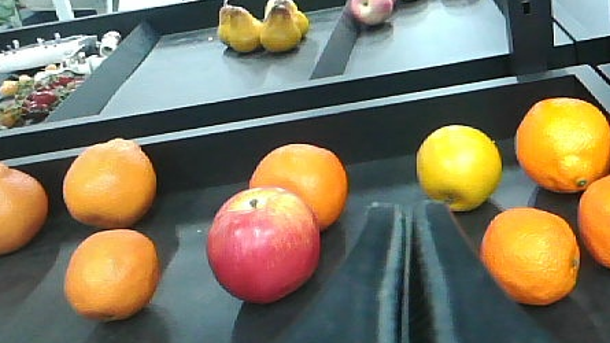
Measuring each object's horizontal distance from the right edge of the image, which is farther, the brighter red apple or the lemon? the brighter red apple
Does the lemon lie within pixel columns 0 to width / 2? no
